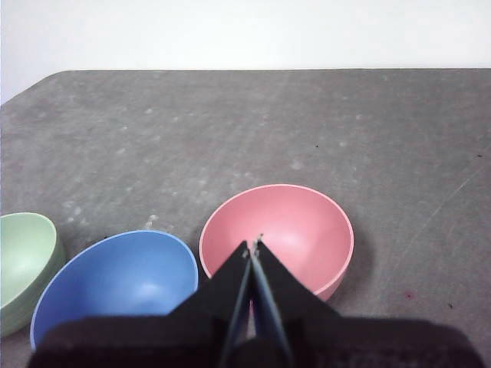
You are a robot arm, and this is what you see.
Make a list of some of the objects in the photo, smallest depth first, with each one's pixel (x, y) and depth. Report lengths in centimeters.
- blue bowl: [141, 272]; 37.8 cm
- pink bowl: [311, 234]; 39.3 cm
- green bowl: [32, 253]; 42.2 cm

